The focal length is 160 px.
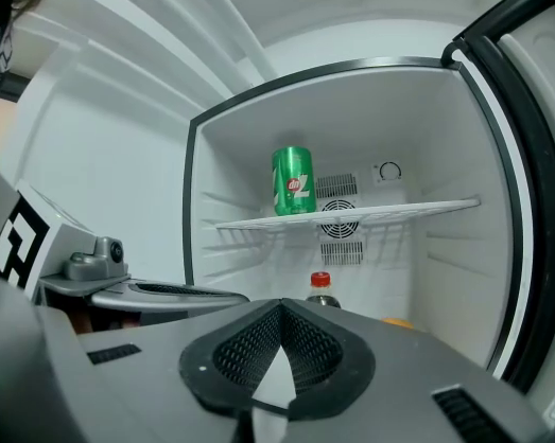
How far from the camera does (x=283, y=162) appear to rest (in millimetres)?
226

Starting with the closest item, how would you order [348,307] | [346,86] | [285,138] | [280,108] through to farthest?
[346,86] < [280,108] < [285,138] < [348,307]

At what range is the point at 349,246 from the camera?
0.315m

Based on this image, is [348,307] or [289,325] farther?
[348,307]

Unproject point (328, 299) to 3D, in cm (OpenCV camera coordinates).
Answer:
(7.5, 11.6, 21.7)

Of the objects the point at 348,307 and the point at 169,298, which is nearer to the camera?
the point at 169,298

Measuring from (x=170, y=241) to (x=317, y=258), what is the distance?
1.692 ft

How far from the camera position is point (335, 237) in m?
0.323

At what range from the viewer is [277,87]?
165 mm

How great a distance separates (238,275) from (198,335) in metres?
0.228

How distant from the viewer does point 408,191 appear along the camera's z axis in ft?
0.884

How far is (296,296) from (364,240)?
0.654 feet

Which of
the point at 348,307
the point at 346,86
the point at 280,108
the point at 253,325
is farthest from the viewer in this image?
the point at 348,307

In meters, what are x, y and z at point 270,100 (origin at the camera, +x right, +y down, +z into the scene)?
(-0.010, -0.156, 0.177)

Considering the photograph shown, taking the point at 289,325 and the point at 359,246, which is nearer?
the point at 289,325

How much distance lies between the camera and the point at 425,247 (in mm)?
230

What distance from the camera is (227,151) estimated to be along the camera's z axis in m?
0.267

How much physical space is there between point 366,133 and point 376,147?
0.173 feet

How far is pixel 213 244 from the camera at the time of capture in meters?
0.232

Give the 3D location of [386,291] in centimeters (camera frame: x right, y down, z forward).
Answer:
(22.7, 14.8, 27.8)

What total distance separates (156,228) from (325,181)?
0.557 metres

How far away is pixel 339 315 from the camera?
80mm

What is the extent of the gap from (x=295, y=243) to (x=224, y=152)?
0.789 feet
